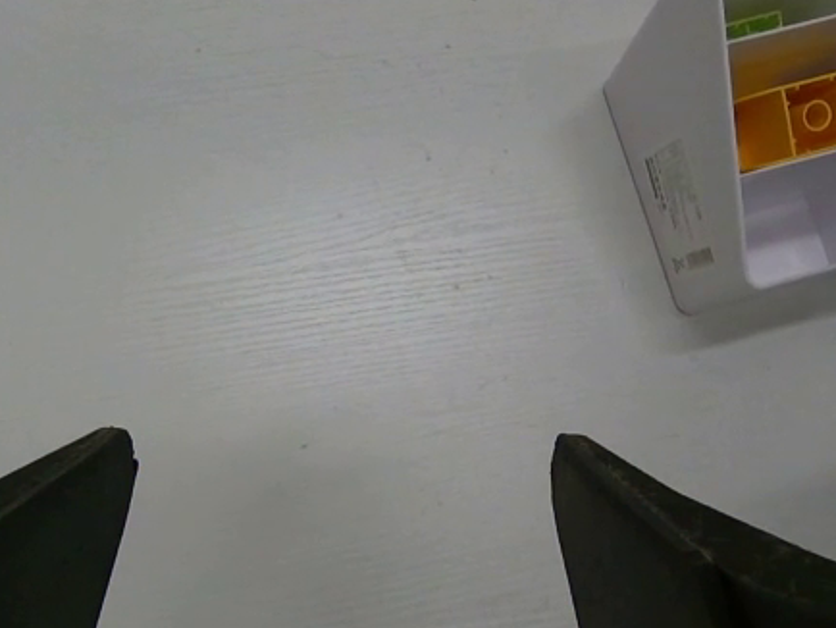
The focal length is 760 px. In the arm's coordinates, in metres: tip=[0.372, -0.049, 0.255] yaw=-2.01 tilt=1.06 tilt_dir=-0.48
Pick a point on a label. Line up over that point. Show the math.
Label: at (669, 166)
Where the gripper would land: (327, 481)
Error right in the picture: about 0.167 m
Error up in the picture: about 0.151 m
Picture right, in the arm's axes = (cos(yaw), sin(yaw)) = (cos(-2.01), sin(-2.01)) = (-0.425, -0.905)
Picture up, in the arm's axes = (-sin(yaw), cos(yaw)) = (0.905, -0.425)
Move = error right * picture right + error up * picture up = 0.167 * (-0.425, -0.905) + 0.151 * (0.905, -0.425) = (0.066, -0.215) m
New position = tip + move = (0.372, -0.049) + (0.066, -0.215) = (0.438, -0.264) m
Length of the move = sqrt(0.066^2 + (-0.215)^2) = 0.225 m
Lined up before the move (within 0.02 m)? 0.225 >= 0.02, so no
